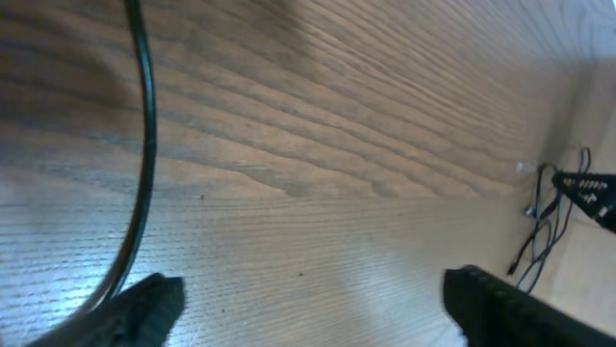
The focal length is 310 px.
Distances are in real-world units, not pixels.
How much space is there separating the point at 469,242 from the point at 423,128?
7.95 inches

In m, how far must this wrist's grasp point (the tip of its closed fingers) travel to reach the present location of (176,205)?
0.086

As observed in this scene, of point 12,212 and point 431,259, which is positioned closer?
point 12,212

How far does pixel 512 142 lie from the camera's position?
0.403m

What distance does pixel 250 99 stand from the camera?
0.162 metres

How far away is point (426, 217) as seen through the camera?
30.7 cm

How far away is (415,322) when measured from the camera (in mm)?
349

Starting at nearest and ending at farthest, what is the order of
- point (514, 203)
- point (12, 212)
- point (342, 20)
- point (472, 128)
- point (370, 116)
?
point (12, 212) → point (342, 20) → point (370, 116) → point (472, 128) → point (514, 203)

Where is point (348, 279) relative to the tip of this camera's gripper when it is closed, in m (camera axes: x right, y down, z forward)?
(0.032, 0.051, 0.156)

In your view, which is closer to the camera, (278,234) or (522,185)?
(278,234)

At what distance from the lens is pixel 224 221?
0.169 metres

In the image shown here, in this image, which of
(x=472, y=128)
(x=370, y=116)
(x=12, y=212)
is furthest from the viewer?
(x=472, y=128)

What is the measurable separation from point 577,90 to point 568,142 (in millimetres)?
99

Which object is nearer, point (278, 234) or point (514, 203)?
point (278, 234)

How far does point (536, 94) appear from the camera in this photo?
1.370 feet

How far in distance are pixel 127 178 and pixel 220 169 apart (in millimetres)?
42

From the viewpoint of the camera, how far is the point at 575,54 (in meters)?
0.480

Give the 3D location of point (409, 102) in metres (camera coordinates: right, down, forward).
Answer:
(0.078, -0.056, 0.246)

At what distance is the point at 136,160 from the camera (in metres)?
0.135

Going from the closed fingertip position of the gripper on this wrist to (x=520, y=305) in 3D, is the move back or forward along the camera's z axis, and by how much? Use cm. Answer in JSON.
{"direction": "back", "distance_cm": 2.8}

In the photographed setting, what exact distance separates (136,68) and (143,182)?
0.048m

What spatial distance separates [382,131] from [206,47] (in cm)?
13.9

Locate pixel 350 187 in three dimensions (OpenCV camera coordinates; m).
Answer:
(0.029, 0.010, 0.226)

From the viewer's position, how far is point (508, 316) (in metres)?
0.070

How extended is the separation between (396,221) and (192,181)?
0.604 feet

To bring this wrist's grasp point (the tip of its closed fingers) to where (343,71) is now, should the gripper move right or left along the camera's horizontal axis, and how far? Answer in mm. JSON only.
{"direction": "right", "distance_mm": 21}

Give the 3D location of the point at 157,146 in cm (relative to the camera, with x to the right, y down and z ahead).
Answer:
(-6.8, -1.3, 13.9)
